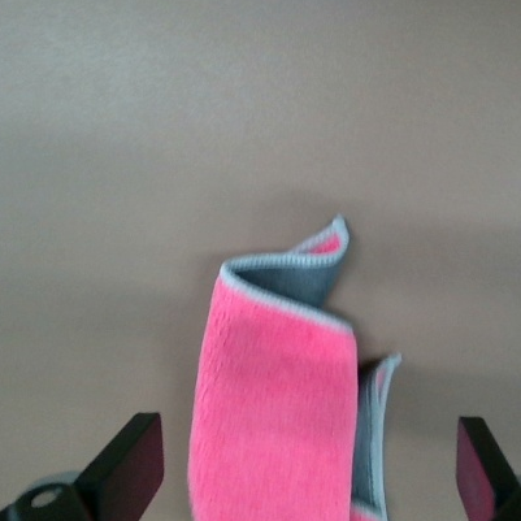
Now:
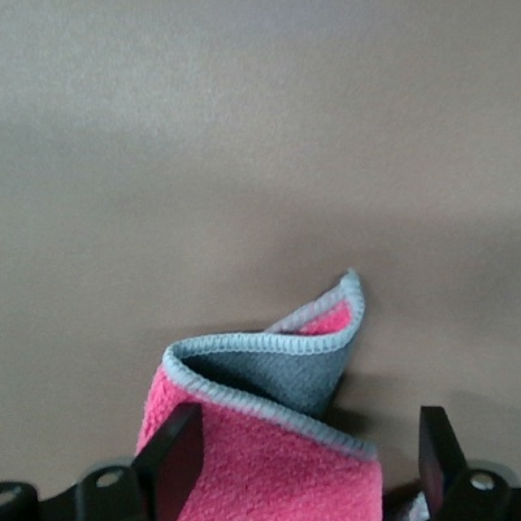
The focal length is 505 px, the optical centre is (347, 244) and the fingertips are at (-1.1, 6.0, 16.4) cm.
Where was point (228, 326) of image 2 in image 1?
[260, 250]
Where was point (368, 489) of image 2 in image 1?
[347, 352]
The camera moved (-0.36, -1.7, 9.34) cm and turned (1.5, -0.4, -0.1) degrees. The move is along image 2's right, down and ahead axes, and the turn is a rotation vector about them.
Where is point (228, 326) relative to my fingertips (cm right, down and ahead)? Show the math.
Same point in image 1: (260, 250)
Lens distortion: small
Without the rotation = (260, 250) rotated by (-1.5, 0.4, 0.1) degrees = (264, 263)
Shift in y = 263 − 326 = -63 px
Pixels from centre = 263 − 244 = 19 px
Depth = (focal length × move down − pixels from centre × move ahead) ÷ shift = (505 × (-1.7) − 19 × 9.34) ÷ (-63) = (-858.5 − 177.46) ÷ (-63) = -1035.96 ÷ (-63) = 16.4 cm
Right of the camera = (x − centre x) × depth ÷ focal length = (228 − 347) × 16.4 ÷ 505 = -3.9 cm
Down from the camera = (y − centre y) × depth ÷ focal length = (326 − 244) × 16.4 ÷ 505 = 2.7 cm
Offset = (right, down, depth) − fingertips = (-3.9, 2.7, 16.4) − (-1.1, 6.0, 16.4) = (-2.8, -3.3, 0.0) cm
Between the fingers? no
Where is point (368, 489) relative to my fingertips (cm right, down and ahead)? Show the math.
Same point in image 1: (347, 352)
Lens distortion: small
Without the rotation = (347, 352) rotated by (-1.5, 0.4, 0.1) degrees = (350, 366)
Shift in y = 366 − 489 = -123 px
Pixels from centre = 366 − 244 = 122 px
Depth = (focal length × move down − pixels from centre × move ahead) ÷ shift = (505 × (-1.7) − 122 × 9.34) ÷ (-123) = (-858.5 − 1139.48) ÷ (-123) = -1997.98 ÷ (-123) = 16.2 cm
Right of the camera = (x − centre x) × depth ÷ focal length = (368 − 347) × 16.2 ÷ 505 = 0.7 cm
Down from the camera = (y − centre y) × depth ÷ focal length = (489 − 244) × 16.2 ÷ 505 = 7.9 cm
Offset = (right, down, depth) − fingertips = (0.7, 7.9, 16.2) − (-1.1, 6.0, 16.4) = (1.8, 1.9, -0.2) cm
Between the fingers? no
